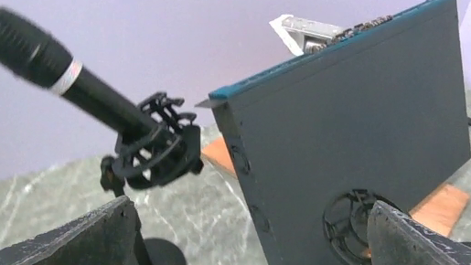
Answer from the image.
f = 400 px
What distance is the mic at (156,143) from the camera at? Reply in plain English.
Roughly 38.0 centimetres from the viewpoint.
